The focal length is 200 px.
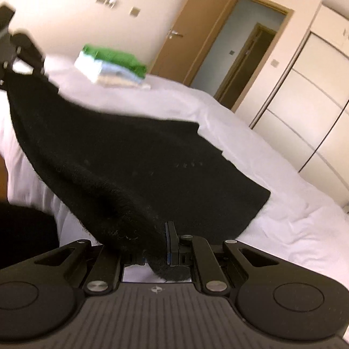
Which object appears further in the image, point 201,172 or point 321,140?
point 321,140

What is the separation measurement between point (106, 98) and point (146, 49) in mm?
1859

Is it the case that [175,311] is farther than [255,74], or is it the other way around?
[255,74]

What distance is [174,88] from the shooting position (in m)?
1.019

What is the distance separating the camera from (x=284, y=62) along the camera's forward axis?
196.7cm

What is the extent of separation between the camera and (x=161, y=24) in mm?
1790

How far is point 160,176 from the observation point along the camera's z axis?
1.251ft

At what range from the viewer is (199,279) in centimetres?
6.2

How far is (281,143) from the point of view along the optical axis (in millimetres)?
2294

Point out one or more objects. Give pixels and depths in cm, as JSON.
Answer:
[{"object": "brown door", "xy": [172, 38], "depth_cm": 197.1}]

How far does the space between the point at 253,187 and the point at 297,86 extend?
2.238 metres

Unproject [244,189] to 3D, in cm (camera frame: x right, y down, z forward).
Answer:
(20.9, 4.3, 56.8)

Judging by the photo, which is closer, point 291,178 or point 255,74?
point 291,178

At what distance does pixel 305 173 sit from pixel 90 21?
2857 mm

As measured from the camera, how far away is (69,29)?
1.178m

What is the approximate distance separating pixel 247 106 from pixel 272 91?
0.424 m

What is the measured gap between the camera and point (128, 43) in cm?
172.6

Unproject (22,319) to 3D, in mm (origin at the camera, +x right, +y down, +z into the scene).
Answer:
(-39, 38, 30)
